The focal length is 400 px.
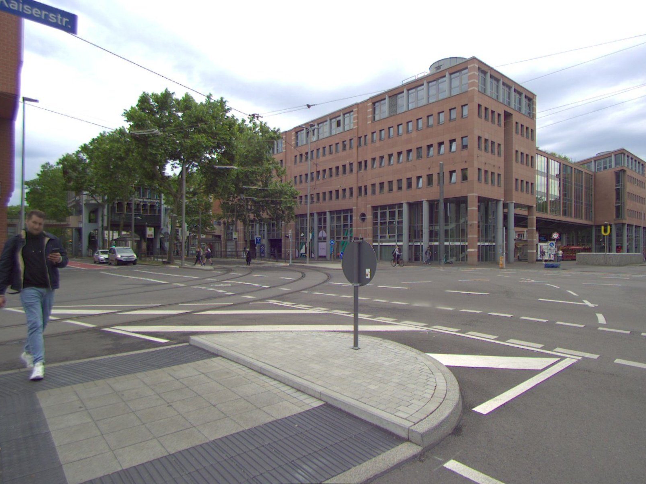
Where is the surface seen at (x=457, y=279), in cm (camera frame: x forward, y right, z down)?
(1694, 575, 155)

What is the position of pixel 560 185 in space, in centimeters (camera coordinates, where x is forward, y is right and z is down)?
(7065, 4235, -969)

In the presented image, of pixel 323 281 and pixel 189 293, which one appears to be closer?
pixel 189 293

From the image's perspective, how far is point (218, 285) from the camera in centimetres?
1448

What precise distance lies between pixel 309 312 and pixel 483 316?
11.9ft

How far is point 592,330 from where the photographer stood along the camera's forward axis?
690 centimetres

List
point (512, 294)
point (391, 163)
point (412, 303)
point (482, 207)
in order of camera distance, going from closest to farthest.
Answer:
point (412, 303)
point (512, 294)
point (482, 207)
point (391, 163)

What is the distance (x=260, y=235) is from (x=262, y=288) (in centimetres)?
5773

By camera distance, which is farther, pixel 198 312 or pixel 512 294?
pixel 512 294

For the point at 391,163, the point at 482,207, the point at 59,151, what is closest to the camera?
the point at 482,207

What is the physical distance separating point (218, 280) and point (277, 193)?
34.9m

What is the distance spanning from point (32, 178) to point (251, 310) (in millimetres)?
89246

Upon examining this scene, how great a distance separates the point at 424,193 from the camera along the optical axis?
43999mm

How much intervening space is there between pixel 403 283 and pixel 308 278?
4812mm

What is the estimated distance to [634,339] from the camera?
643cm

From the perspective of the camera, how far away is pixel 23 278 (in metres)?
4.44

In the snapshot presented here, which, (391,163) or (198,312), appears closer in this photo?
(198,312)

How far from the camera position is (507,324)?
739cm

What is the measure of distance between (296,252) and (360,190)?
16172 mm

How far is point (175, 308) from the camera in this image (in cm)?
909

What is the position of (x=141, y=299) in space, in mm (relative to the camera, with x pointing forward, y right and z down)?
(10712, -4872, 1482)

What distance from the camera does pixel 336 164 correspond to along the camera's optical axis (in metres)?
55.1

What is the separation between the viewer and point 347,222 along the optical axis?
177ft
